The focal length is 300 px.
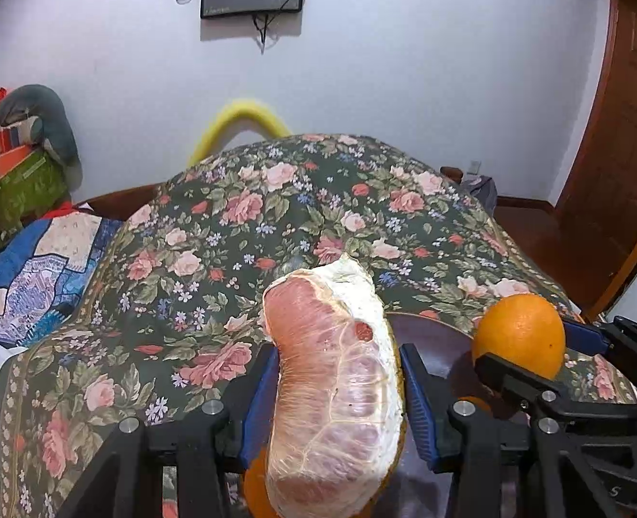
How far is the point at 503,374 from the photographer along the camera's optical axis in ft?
0.37

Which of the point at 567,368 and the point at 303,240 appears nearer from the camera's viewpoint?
the point at 567,368

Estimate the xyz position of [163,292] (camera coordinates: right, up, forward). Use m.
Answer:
(-0.179, -0.036, 0.307)

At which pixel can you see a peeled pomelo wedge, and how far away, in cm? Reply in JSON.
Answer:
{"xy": [335, 399], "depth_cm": 9.3}

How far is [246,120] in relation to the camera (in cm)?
114.8

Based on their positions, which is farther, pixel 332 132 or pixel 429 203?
pixel 332 132

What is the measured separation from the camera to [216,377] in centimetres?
19.5

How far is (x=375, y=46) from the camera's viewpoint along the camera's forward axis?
1.02 meters

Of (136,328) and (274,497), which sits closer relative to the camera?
(274,497)

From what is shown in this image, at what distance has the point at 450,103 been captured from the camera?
122.5 centimetres

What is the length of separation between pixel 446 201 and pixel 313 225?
0.23 m

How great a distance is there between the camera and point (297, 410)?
0.10 meters

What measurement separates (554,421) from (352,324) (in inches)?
3.14

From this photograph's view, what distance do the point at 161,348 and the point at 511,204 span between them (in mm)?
2145

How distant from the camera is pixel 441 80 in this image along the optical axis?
1140 millimetres

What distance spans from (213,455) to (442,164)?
167.3 cm

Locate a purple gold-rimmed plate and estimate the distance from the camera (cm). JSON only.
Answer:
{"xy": [431, 346], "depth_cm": 19.6}

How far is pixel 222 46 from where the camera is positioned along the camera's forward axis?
92.9 cm

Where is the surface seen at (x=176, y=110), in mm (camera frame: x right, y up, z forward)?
(-623, 648, 1064)
